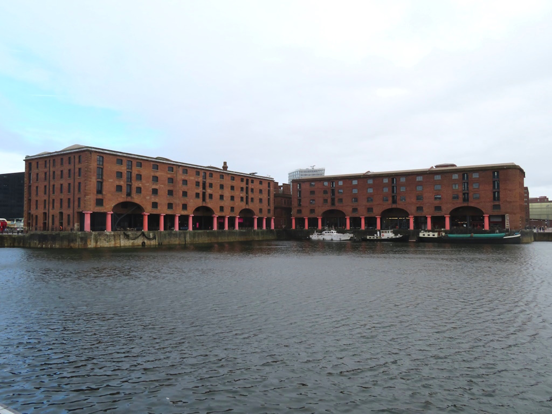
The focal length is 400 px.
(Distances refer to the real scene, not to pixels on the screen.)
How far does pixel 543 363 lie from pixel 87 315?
62.1 feet

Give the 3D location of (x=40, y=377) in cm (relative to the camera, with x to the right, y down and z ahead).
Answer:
(-703, 507, 1187)

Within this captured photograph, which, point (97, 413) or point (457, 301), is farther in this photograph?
point (457, 301)

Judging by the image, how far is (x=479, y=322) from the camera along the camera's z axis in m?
18.2

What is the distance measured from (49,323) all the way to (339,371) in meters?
13.2

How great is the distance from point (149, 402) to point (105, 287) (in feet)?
62.4

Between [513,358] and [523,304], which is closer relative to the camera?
[513,358]

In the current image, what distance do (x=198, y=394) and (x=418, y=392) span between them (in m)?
6.02

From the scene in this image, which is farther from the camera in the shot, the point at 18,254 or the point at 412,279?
the point at 18,254

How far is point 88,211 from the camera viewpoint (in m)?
70.8

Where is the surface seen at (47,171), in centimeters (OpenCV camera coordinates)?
(-4497, -704, 7825)

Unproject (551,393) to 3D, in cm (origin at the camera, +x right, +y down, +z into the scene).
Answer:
(749, 507, 1084)

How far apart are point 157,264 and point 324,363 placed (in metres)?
32.6

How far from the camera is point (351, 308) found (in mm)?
20969

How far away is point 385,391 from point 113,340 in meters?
10.3

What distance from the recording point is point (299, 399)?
34.7 feet

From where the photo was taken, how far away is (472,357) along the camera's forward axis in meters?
13.6

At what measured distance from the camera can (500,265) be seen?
42.4 metres

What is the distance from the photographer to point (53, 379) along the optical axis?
11.7 meters

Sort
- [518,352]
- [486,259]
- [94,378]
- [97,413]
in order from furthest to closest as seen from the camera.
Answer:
1. [486,259]
2. [518,352]
3. [94,378]
4. [97,413]

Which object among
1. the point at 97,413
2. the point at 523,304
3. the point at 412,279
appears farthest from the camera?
the point at 412,279

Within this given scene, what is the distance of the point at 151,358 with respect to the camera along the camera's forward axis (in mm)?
13500

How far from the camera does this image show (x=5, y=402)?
10094 millimetres
